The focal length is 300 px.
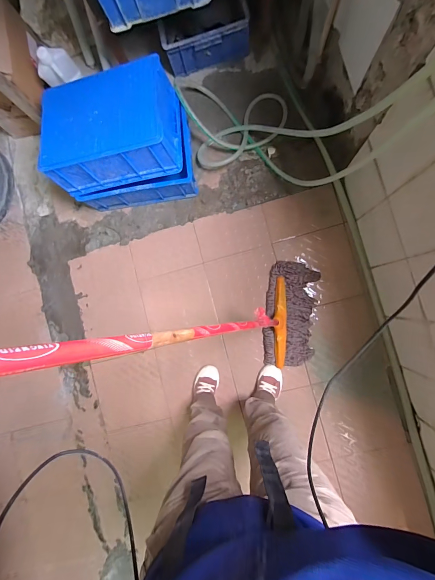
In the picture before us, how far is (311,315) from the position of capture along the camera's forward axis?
4.138 feet

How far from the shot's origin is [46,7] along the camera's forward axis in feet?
3.860

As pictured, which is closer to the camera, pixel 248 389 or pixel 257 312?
pixel 257 312

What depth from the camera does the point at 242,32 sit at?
112.4cm

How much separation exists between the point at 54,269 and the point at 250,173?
0.951 metres

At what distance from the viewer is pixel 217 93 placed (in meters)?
1.260

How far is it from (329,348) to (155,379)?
2.442 ft

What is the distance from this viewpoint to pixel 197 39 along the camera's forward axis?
112.4 cm

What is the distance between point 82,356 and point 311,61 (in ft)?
3.694

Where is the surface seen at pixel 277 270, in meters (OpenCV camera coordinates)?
(0.245, -0.081, 1.217)

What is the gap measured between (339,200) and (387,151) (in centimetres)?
34.8

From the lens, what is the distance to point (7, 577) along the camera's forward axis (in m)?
1.221

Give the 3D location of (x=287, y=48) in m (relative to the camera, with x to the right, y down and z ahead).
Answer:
(0.279, -0.968, 1.188)

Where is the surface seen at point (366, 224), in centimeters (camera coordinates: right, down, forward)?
(54.7, -24.0, 108.4)

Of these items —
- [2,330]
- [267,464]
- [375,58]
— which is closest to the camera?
[267,464]

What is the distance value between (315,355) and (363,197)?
66.2 centimetres

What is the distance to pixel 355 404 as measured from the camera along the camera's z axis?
4.116ft

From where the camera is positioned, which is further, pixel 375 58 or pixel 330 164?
pixel 330 164

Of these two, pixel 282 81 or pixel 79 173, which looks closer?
pixel 79 173

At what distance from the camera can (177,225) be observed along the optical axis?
129.0 cm

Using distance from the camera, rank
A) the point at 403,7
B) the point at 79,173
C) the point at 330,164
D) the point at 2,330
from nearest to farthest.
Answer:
the point at 403,7, the point at 79,173, the point at 330,164, the point at 2,330

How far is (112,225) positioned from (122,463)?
3.351 ft

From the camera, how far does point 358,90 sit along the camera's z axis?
0.909 meters
